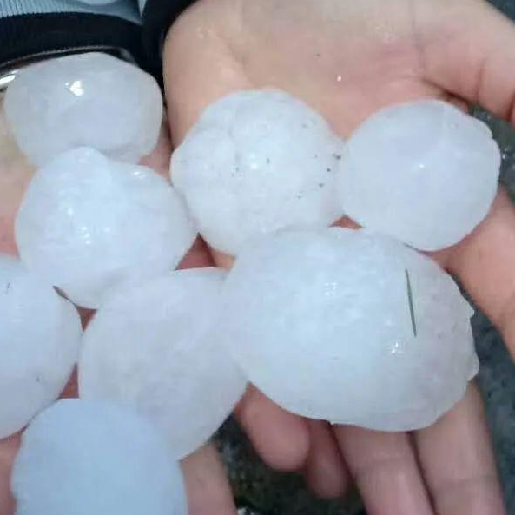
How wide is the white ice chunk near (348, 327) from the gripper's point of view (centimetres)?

about 5.3 centimetres

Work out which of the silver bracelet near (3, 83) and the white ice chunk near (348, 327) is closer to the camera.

the white ice chunk

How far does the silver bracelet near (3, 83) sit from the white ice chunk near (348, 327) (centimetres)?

about 14.6 centimetres

